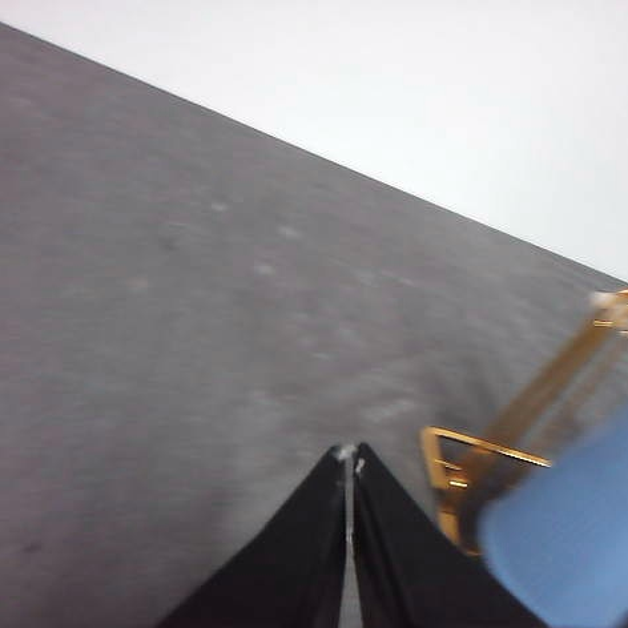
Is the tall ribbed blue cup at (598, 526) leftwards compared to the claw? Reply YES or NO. NO.
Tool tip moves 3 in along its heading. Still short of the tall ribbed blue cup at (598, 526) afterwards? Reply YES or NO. YES.
